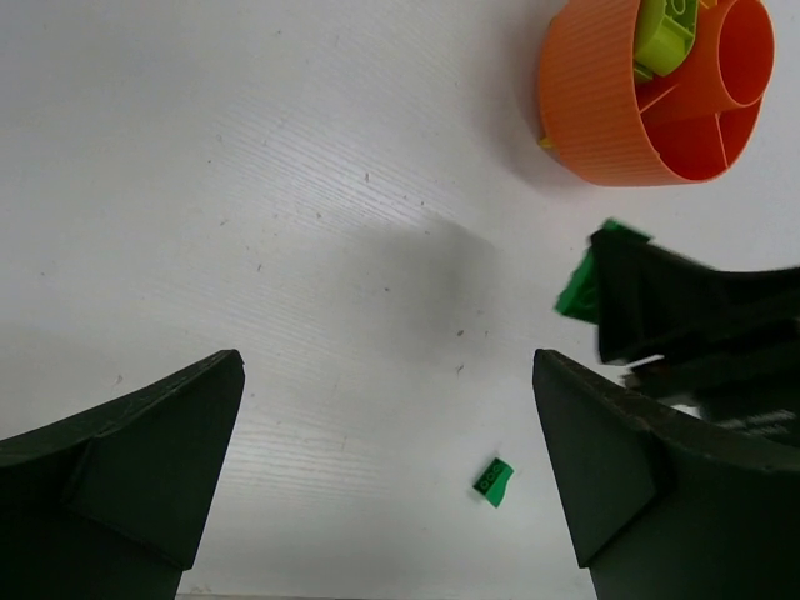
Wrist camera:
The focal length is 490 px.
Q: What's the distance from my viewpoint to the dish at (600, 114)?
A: approximately 31.0 cm
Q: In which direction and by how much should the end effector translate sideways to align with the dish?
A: right by 13.2 cm
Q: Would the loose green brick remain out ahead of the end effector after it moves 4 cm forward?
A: yes
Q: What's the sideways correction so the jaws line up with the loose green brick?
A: right by 7.6 cm
